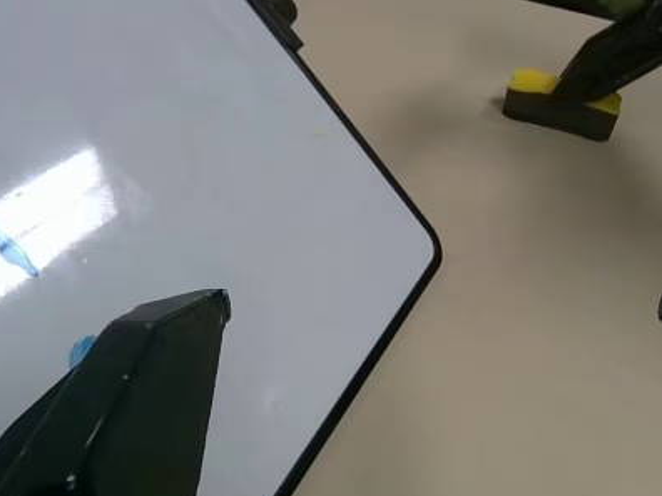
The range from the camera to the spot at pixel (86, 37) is 19.4 cm.
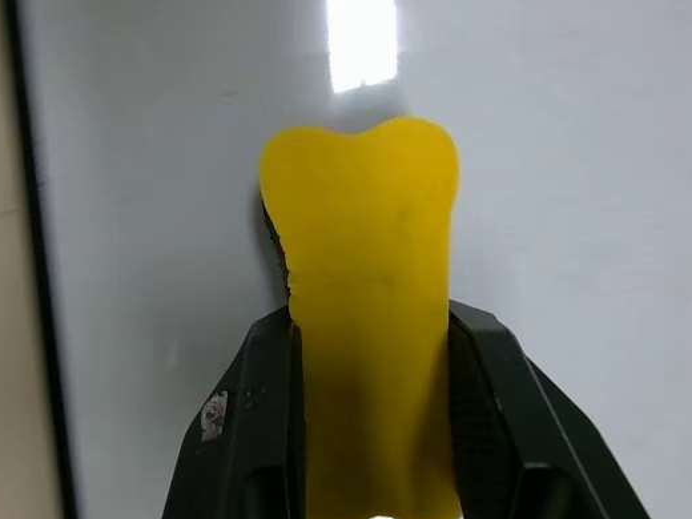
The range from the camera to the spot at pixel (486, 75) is 11.1 cm.
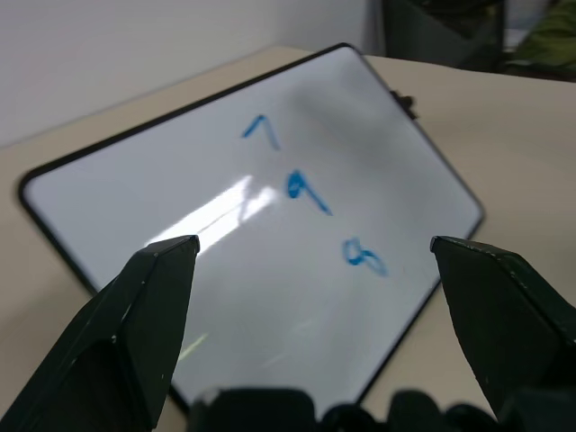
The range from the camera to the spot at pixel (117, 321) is 6.1 cm.
